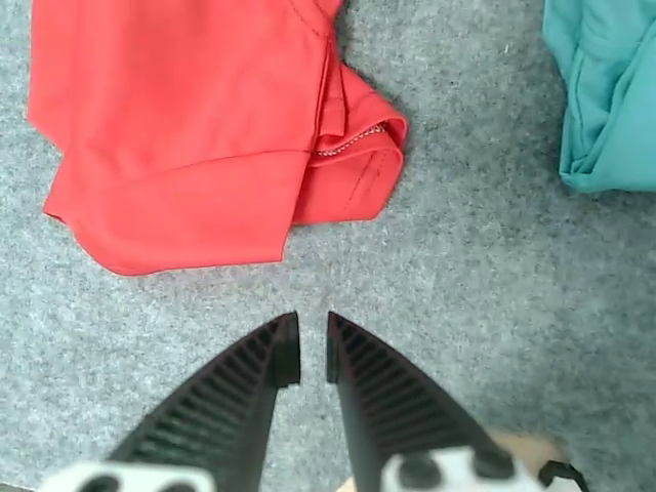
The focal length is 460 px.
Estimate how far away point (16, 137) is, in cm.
26.8
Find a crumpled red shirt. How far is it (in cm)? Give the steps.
Position in the image: (196, 134)
Edge pixels: (47, 137), (405, 137)
Span in pixels = 405 − 47 = 358 px
Actual span ≈ 19.6 cm
Distance = focal length × actual span ÷ span in pixels = 460 × 19.6 ÷ 358 = 25.2 cm
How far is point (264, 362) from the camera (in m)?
0.111
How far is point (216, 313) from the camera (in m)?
0.259
